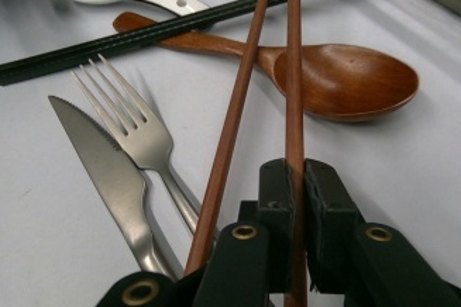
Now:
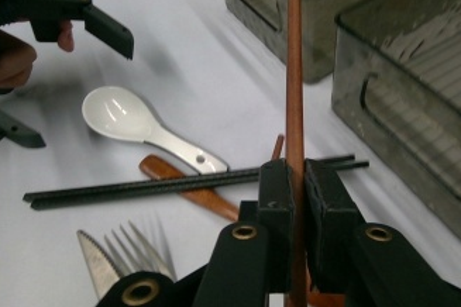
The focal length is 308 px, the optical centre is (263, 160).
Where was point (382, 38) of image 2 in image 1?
out of view
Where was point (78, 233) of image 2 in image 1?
[49, 98]
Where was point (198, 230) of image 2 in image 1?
[185, 75]
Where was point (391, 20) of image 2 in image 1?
out of view
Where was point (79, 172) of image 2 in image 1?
[47, 46]
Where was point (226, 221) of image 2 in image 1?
[216, 62]
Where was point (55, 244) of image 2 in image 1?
[26, 113]
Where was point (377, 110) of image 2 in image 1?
out of view
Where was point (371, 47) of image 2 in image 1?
out of view
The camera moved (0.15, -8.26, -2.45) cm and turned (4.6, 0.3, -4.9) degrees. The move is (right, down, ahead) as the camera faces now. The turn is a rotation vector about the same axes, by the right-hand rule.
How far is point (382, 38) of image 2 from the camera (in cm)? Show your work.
Match in image 1: out of view, so can't triangulate
Depth by eye ≈ 21.2 cm
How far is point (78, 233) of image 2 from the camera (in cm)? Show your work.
Match in image 1: (49, 98)
Lens distortion: small
Without the rotation = (49, 98) rotated by (-4.6, -0.3, 4.9) degrees = (55, 105)
Parallax in y = 105 − 233 = -128 px
Pixels from centre = 105 − 160 = -55 px
Depth = (focal length × move down − pixels from centre × move ahead) ÷ parallax = (308 × (-8.26) − (-55) × (-2.45)) ÷ (-128) = (-2544.08 − 134.75) ÷ (-128) = -2678.83 ÷ (-128) = 20.9 cm
